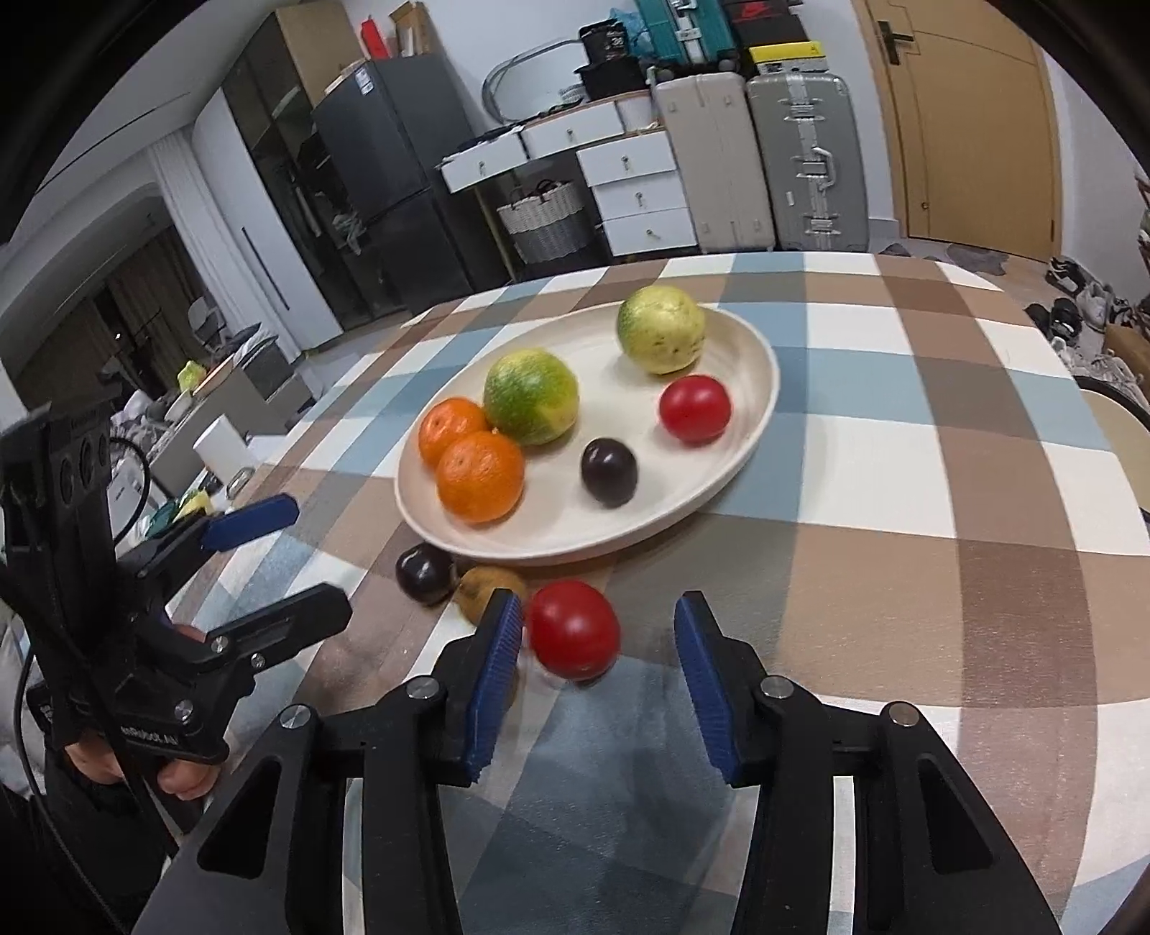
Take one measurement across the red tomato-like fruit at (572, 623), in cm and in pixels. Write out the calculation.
Real size ≈ 3.2 cm
Edges: (562, 580), (585, 680)
Apparent size = sqrt((585 - 562)^2 + (680 - 580)^2) = 103 px
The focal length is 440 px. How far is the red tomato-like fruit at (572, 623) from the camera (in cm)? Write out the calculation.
Distance from the camera = focal length * real size / apparent size = 440 * 3.2 / 103 = 13.7 cm
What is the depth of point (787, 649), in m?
0.125
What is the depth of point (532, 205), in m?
1.436
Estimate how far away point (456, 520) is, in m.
0.202
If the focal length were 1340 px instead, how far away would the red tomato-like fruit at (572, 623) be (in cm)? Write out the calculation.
Distance from the camera = focal length * real size / apparent size = 1340 * 3.2 / 103 = 41.6 cm
